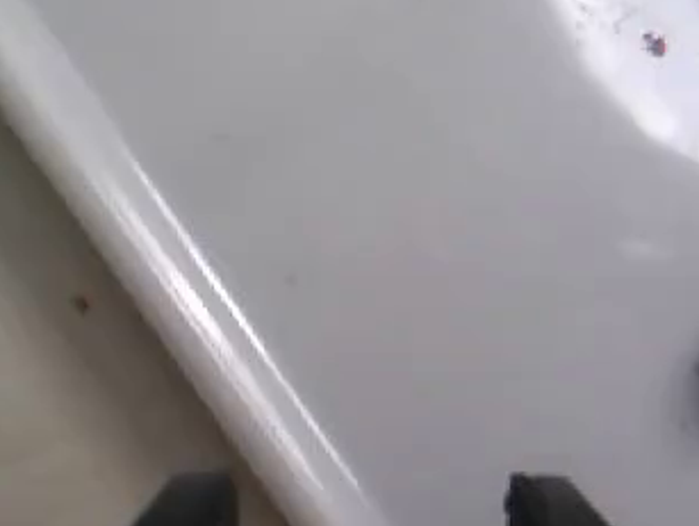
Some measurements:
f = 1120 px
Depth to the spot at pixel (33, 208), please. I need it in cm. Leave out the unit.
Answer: 21.3
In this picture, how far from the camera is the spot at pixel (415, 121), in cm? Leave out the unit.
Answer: 24.9
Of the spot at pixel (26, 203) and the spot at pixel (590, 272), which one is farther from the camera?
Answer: spot at pixel (590, 272)
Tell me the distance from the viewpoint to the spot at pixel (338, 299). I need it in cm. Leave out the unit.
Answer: 23.3
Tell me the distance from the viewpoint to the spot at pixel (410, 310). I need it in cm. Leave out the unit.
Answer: 23.9
